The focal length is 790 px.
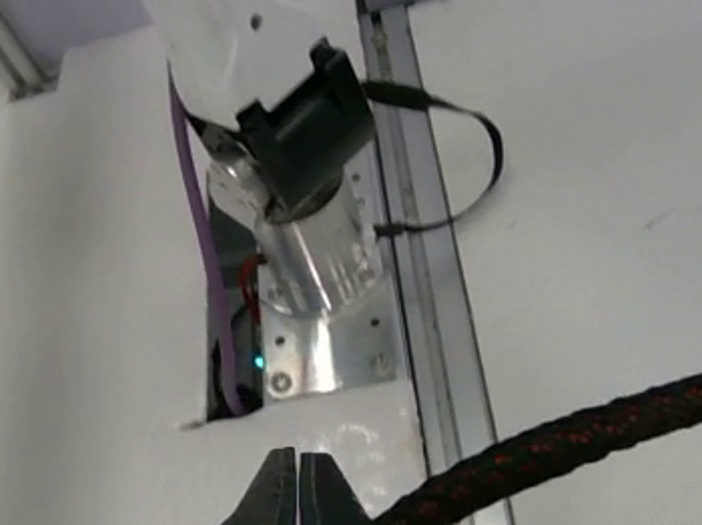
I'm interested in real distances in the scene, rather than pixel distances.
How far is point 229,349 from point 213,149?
141mm

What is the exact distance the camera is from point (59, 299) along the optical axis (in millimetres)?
556

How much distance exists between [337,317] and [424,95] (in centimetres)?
14.0

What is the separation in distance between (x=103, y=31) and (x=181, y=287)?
29.6cm

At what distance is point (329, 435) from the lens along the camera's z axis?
1.469 feet

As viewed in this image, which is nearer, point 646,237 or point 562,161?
point 646,237

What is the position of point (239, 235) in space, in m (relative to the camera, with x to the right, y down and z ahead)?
(-0.077, -0.018, 0.543)

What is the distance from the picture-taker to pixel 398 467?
1.401 ft

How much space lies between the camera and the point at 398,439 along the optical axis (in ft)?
1.433

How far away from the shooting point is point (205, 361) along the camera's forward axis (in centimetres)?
49.8

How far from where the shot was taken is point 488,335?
1.535 ft

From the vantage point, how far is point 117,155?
627mm

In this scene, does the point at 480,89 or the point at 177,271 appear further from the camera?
the point at 480,89

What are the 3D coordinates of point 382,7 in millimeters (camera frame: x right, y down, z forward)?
(26, -222, 711)

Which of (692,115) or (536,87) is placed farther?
(536,87)

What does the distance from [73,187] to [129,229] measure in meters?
0.077

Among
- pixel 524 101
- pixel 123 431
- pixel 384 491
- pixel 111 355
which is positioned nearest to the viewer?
pixel 384 491

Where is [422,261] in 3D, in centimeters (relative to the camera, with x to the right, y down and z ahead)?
(4.4, 0.0, 50.7)

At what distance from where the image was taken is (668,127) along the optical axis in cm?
52.8

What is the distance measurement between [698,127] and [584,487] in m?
0.254

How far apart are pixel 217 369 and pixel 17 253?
0.213 metres

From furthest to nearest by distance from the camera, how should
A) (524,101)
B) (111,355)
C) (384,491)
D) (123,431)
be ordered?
1. (524,101)
2. (111,355)
3. (123,431)
4. (384,491)

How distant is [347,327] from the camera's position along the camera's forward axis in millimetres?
479
